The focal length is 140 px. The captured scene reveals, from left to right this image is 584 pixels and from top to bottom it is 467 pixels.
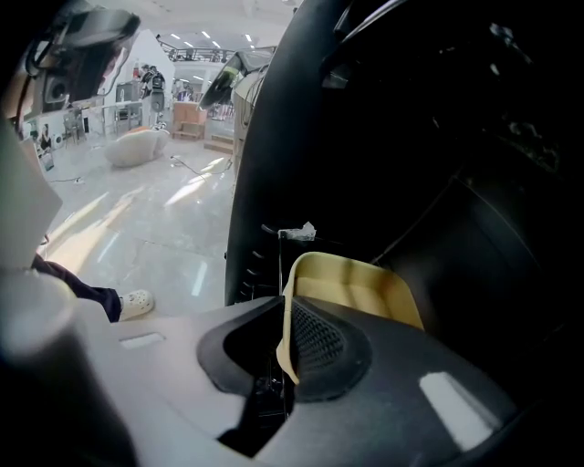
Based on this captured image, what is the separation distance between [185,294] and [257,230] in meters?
0.69

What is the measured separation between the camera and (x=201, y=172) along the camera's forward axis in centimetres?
134.5

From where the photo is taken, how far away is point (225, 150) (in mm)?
1992

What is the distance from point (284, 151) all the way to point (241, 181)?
0.06 m

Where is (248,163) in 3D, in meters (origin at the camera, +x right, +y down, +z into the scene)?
(-0.048, -0.075, 0.146)

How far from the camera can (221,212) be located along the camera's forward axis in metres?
1.04

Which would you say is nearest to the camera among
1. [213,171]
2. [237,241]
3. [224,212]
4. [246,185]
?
[246,185]

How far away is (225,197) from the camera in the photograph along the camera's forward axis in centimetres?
119.3

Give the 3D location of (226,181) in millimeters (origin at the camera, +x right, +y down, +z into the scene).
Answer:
(-704, -531, 1389)

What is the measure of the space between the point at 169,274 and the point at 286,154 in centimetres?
85.9

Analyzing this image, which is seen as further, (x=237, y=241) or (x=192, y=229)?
(x=192, y=229)

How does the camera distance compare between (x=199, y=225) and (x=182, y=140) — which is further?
(x=182, y=140)

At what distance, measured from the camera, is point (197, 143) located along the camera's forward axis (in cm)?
195.5

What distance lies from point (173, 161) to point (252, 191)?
2.00m

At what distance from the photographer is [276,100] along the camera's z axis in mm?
109

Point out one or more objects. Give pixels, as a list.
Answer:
- yellow container [353,285]

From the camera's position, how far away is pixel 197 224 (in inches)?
34.63

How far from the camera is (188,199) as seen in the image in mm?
1010
